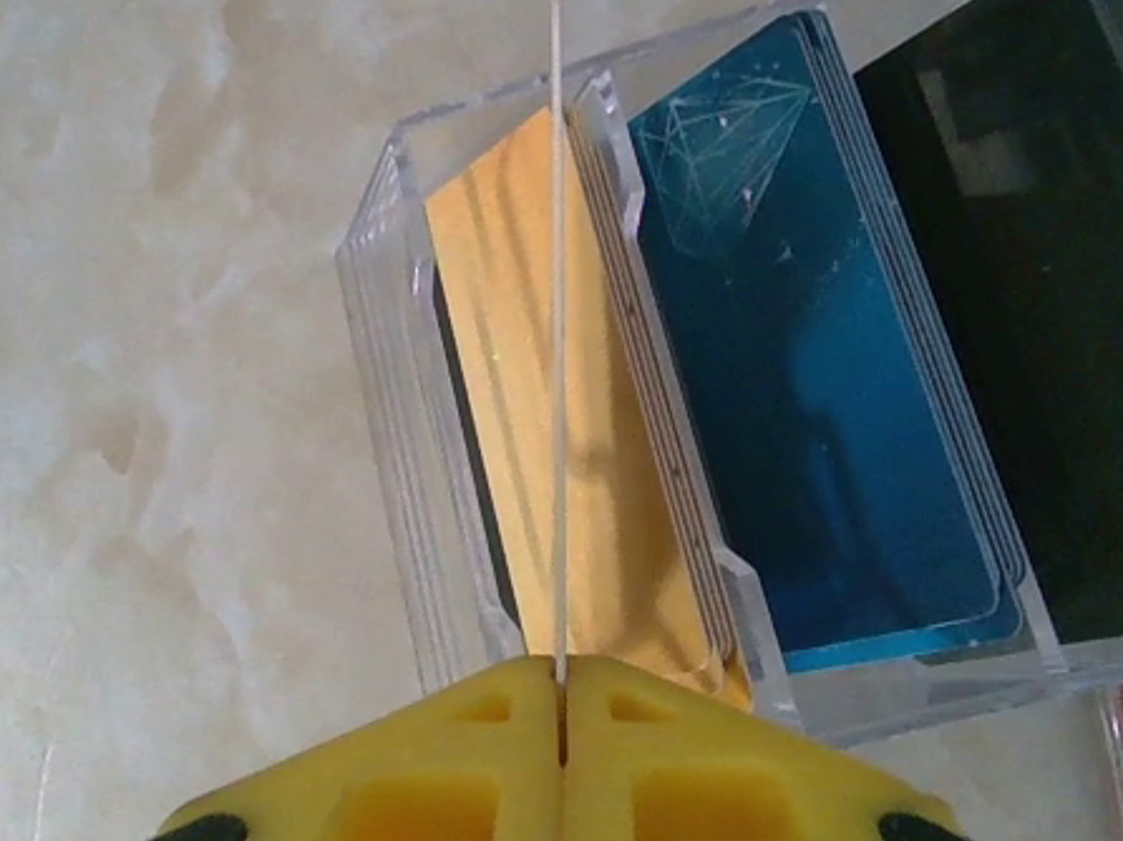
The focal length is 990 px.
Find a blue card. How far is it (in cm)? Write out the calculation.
Pixel: (801, 378)
Edges: (704, 72), (914, 655)
Apparent span = √((914 − 704)² + (655 − 72)²) = 620 px
Physical span ≈ 8.9 cm
Depth = focal length × physical span / apparent span = 990 × 8.9 / 620 = 14.2 cm
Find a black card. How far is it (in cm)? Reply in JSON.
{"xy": [1104, 328], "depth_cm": 12.7}
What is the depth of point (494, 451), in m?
0.157
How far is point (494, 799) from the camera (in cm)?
6.7
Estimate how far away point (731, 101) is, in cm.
15.0
